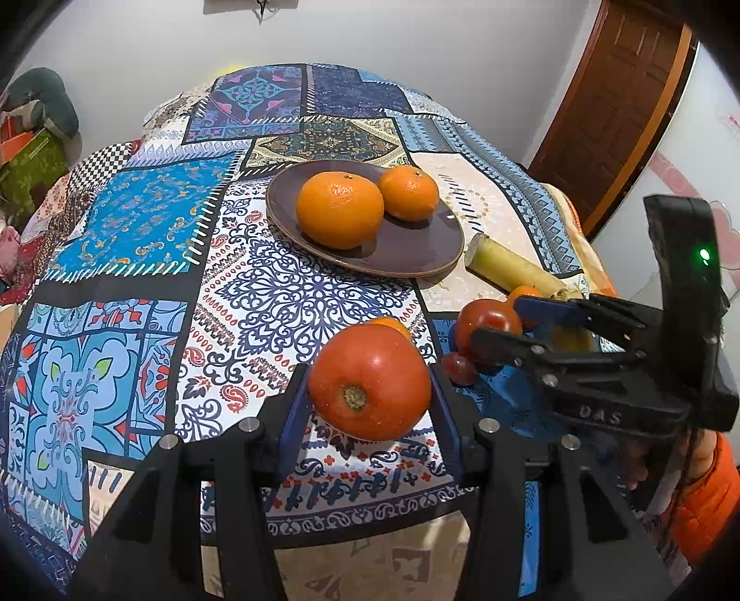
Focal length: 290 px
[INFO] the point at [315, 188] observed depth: 7.6 inches
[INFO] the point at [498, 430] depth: 2.8 inches
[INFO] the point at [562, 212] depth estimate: 12.8 inches
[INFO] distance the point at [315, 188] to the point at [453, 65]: 64.5 inches
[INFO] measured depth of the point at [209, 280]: 7.3 inches
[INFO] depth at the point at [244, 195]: 9.7 inches
